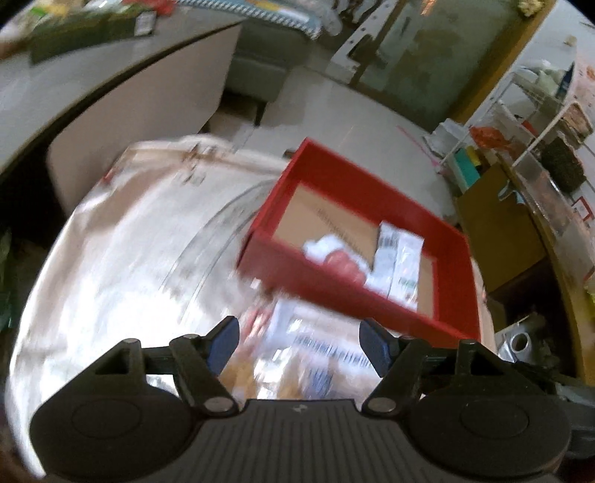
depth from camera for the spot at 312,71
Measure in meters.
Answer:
About 1.502 meters
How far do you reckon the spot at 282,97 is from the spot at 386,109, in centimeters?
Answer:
About 86.5 centimeters
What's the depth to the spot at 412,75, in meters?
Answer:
About 1.454 meters
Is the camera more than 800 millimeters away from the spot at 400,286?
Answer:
No
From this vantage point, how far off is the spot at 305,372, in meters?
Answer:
About 0.215 meters
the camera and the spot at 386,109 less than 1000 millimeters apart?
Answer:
No
